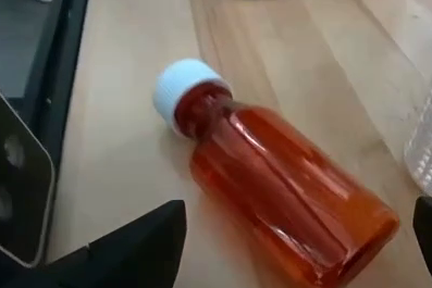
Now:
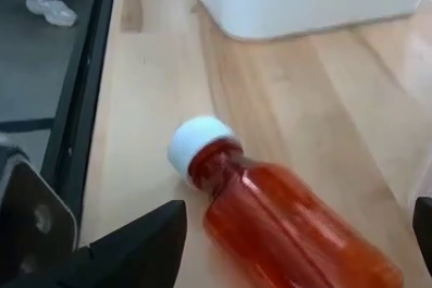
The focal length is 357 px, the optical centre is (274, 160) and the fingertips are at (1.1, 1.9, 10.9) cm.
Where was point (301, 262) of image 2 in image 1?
[295, 204]
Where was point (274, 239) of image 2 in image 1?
[264, 180]
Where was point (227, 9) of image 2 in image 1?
out of view
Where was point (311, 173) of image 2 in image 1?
[303, 126]
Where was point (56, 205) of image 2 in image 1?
[29, 142]
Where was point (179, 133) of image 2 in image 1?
[164, 76]
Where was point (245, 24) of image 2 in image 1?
out of view
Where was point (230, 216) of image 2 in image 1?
[218, 160]
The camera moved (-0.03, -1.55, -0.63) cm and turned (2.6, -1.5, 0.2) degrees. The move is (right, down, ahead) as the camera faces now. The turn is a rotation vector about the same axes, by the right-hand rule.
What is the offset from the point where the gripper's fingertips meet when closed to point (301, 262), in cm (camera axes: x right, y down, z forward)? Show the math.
Same point in image 1: (295, 204)
Lens distortion: small
Without the rotation = (295, 204) rotated by (-2.6, 1.5, -0.2) degrees = (305, 221)
Disparity in y = 221 - 262 = -41 px
Pixels from centre = 221 - 160 = 61 px
Depth = (focal length * move down - pixels from centre * move ahead) / disparity = (357 * (-1.55) - 61 * (-0.63)) / (-41) = (-553.35 - (-38.43)) / (-41) = -514.92 / (-41) = 12.6 cm
Right of the camera = (x - centre x) * depth / focal length = (301 - 274) * 12.6 / 357 = 1.0 cm
Down from the camera = (y - centre y) * depth / focal length = (262 - 160) * 12.6 / 357 = 3.6 cm
From the fingertips = (right, down, depth) - fingertips = (1.0, 3.6, 12.6) - (1.1, 1.9, 10.9) = (-0.1, 1.7, 1.7) cm
Between the fingers? no
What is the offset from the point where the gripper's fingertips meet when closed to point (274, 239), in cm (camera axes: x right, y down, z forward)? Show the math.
Same point in image 1: (264, 180)
Lens distortion: small
Without the rotation = (264, 180) rotated by (-2.6, 1.5, -0.2) degrees = (273, 196)
Disparity in y = 196 - 239 = -43 px
Pixels from centre = 196 - 160 = 36 px
Depth = (focal length * move down - pixels from centre * move ahead) / disparity = (357 * (-1.55) - 36 * (-0.63)) / (-43) = (-553.35 - (-22.68)) / (-43) = -530.67 / (-43) = 12.3 cm
Right of the camera = (x - centre x) * depth / focal length = (274 - 274) * 12.3 / 357 = 0.0 cm
Down from the camera = (y - centre y) * depth / focal length = (239 - 160) * 12.3 / 357 = 2.7 cm
From the fingertips = (right, down, depth) - fingertips = (0.0, 2.7, 12.3) - (1.1, 1.9, 10.9) = (-1.1, 0.8, 1.4) cm
Between the fingers? maybe
